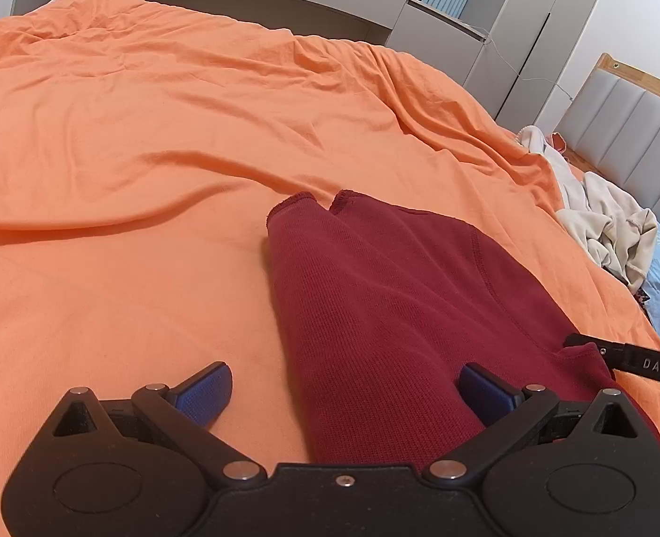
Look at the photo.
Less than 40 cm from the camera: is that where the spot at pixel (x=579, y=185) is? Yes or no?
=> No
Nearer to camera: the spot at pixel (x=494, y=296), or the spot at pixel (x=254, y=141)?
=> The spot at pixel (x=494, y=296)
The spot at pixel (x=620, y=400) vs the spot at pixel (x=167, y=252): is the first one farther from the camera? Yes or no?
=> No
